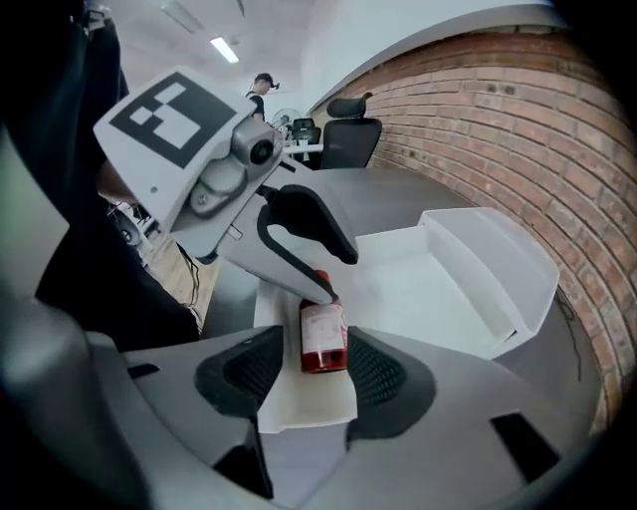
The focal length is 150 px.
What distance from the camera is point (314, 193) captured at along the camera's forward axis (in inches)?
5.28

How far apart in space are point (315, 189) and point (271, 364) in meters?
0.137

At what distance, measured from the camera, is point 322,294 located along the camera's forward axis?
0.127 meters

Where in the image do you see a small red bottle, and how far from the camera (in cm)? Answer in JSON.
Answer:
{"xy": [323, 337], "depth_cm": 10.6}

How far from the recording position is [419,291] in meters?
0.179

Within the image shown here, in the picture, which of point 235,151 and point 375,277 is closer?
point 235,151

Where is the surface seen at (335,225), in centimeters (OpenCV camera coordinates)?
(1.8, -2.6, 13.9)

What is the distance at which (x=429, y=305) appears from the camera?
0.529ft

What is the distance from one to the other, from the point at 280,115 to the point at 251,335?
168.76 inches

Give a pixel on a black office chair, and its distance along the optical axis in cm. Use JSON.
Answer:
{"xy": [351, 138], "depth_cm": 79.0}

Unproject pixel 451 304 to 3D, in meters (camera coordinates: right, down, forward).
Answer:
(0.175, 0.067, 0.152)

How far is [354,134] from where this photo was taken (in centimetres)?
76.4

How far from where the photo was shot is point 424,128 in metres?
0.530

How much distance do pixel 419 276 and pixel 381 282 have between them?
0.203 feet

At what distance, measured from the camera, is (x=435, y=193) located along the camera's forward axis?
1.523ft

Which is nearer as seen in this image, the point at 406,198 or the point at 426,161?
the point at 406,198

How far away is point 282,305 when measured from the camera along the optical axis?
0.160m

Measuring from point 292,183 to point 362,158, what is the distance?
859 mm

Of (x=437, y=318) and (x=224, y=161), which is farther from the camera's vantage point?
(x=437, y=318)
